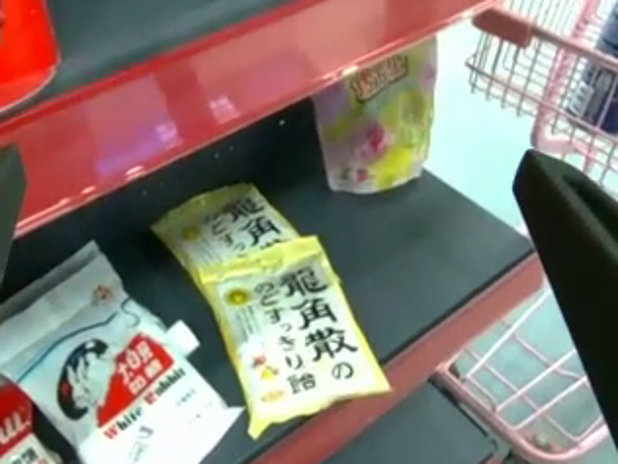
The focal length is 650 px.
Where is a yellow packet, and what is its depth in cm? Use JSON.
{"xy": [298, 347], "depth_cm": 60.6}
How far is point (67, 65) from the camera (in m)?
0.24
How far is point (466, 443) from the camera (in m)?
0.95
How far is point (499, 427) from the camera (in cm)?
93.6
